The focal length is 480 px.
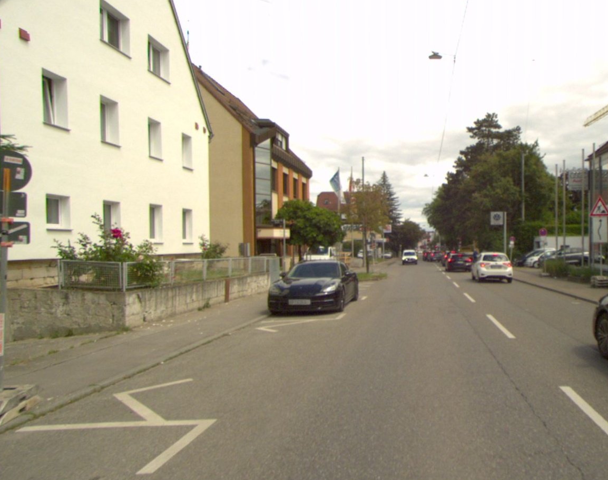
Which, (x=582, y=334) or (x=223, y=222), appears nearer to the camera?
(x=582, y=334)

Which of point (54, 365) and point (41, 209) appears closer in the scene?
point (54, 365)

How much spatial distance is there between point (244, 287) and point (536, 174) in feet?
137

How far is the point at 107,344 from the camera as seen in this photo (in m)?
10.1

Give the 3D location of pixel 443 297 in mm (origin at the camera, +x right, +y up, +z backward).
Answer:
(4389, -1794, -14285)

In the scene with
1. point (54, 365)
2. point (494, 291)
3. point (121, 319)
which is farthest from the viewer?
point (494, 291)

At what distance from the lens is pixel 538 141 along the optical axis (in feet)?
157

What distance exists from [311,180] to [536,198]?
25.9m

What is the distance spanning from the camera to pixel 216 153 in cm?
2679

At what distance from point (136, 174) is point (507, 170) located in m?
45.3

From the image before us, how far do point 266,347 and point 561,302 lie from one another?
802 centimetres

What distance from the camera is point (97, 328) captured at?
35.7 feet

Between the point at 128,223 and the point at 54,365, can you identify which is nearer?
the point at 54,365

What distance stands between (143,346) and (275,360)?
3037 millimetres

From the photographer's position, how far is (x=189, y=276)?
16074mm

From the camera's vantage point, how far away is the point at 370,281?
2637cm

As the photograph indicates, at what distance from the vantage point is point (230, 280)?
16193 mm

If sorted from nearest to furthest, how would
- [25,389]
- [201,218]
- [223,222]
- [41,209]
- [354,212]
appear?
[25,389] < [41,209] < [201,218] < [223,222] < [354,212]

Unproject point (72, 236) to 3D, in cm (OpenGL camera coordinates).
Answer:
(-537, 6, -1355)

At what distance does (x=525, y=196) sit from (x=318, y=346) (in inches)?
1869

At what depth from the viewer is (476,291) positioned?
15.6m

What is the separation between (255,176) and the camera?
86.8 feet

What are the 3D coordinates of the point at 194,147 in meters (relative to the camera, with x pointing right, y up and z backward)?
(-3.75, 3.45, -19.70)
